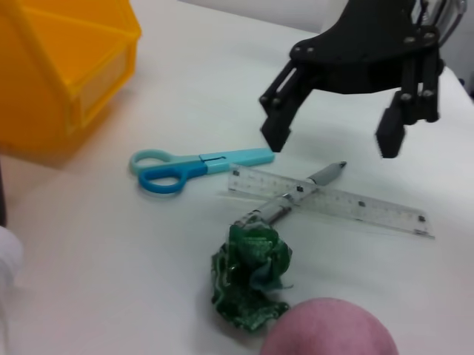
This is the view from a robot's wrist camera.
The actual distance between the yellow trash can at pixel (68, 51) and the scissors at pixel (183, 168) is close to 163 millimeters.
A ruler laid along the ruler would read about 159 millimeters.
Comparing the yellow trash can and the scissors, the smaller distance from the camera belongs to the scissors.
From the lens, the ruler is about 347 millimeters away.
